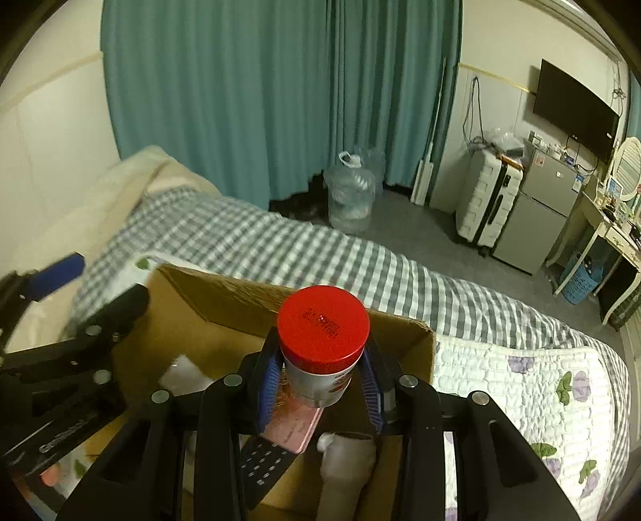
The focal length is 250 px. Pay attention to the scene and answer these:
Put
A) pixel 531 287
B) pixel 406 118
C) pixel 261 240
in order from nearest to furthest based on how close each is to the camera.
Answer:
pixel 261 240 → pixel 531 287 → pixel 406 118

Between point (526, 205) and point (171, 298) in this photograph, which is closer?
point (171, 298)

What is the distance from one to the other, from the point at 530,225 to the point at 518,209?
13.8 centimetres

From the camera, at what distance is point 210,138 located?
37.45 inches

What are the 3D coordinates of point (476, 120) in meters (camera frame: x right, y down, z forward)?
(1.057, -1.007, 1.203)

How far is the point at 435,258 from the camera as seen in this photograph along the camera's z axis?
4.550 ft

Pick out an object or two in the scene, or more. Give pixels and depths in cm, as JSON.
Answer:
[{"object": "bed", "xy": [281, 249], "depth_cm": 33.2}, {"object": "red-capped jar", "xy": [323, 353], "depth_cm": 8.5}, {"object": "cardboard box", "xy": [224, 305], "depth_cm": 19.9}]

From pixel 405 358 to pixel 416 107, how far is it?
1.878 metres

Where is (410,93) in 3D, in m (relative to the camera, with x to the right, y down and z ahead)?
(0.645, -1.266, 1.360)

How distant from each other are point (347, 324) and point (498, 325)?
0.886ft

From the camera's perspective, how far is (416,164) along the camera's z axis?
169.6 cm

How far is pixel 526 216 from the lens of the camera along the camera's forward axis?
3.502 ft

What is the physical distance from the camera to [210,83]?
77.6 centimetres

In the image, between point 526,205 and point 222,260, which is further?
point 526,205

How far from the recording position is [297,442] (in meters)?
0.161

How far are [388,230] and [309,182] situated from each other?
729mm

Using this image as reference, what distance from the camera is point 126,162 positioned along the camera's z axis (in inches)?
19.96

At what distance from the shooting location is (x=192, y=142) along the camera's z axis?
0.890 m
